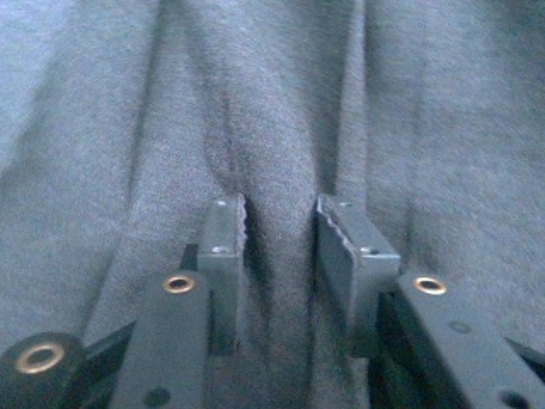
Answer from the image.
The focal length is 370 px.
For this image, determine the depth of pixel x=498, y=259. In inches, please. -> Approximately 4.0 inches
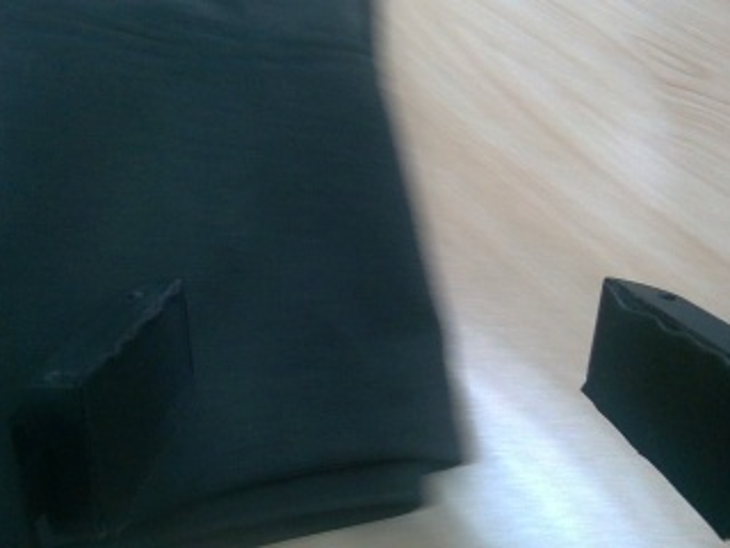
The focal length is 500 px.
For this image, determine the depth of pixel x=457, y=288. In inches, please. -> Approximately 6.1 inches
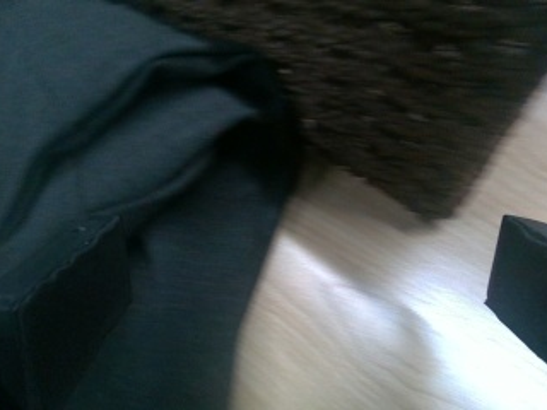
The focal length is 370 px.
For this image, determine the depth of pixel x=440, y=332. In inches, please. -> Approximately 5.1 inches
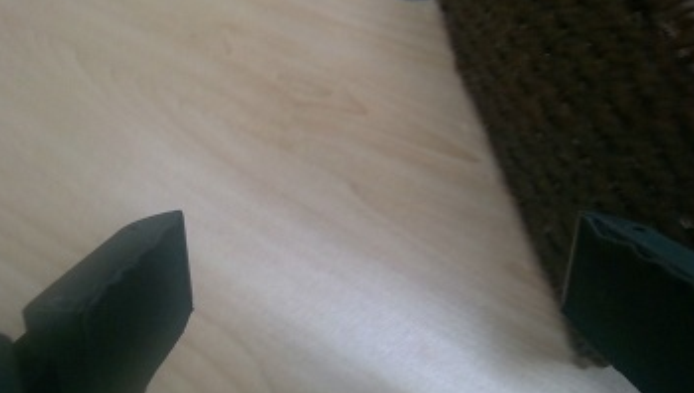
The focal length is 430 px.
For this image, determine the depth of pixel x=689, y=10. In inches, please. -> Approximately 5.1 inches
